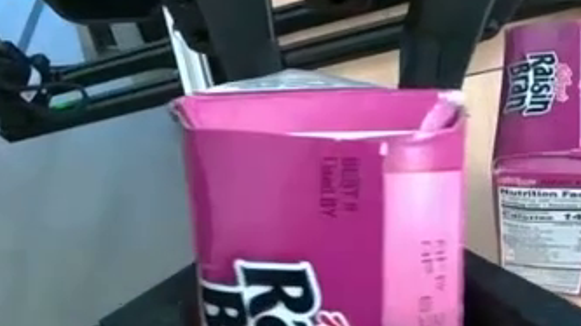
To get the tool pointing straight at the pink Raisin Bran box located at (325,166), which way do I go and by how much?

Move 0.1 in to the left and 1.2 in up.

